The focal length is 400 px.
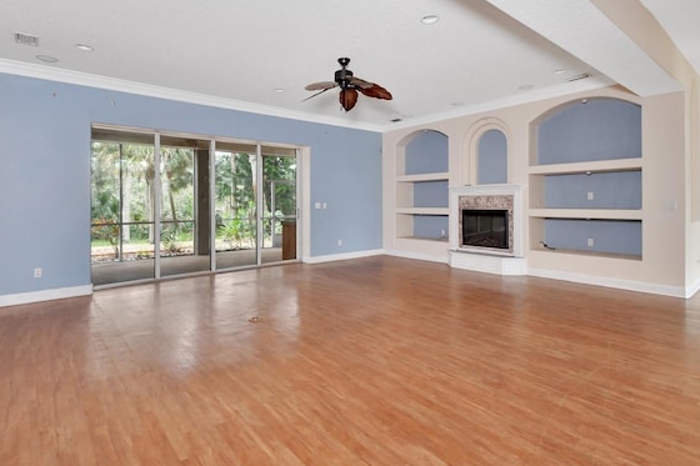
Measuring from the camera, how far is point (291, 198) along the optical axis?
26.4ft

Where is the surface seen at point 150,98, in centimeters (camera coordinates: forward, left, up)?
(599, 300, 204)

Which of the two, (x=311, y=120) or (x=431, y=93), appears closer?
(x=431, y=93)

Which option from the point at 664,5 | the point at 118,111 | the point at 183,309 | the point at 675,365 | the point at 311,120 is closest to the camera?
the point at 675,365

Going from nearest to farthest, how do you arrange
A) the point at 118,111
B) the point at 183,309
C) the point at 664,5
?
the point at 664,5
the point at 183,309
the point at 118,111

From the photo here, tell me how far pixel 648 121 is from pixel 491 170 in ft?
8.51

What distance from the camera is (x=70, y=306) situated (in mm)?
4898

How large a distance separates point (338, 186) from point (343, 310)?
426 centimetres

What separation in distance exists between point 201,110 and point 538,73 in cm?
513

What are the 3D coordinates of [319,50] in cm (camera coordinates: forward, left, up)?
(450, 35, 208)

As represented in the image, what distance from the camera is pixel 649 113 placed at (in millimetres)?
5300

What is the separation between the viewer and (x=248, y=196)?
24.2 feet

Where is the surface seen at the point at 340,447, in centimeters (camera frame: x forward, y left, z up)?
(206, 5, -110)

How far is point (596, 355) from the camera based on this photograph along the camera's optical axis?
10.6 ft

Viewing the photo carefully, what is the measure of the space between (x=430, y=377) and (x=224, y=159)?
559 centimetres

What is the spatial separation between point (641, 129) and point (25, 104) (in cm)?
812

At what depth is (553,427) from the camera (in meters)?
2.21

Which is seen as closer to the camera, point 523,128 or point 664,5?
point 664,5

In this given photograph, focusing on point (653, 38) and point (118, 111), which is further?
point (118, 111)

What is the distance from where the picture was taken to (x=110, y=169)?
600 centimetres

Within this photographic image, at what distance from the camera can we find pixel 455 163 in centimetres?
768

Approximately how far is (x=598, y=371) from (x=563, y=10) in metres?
2.64

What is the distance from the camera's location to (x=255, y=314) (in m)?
4.49
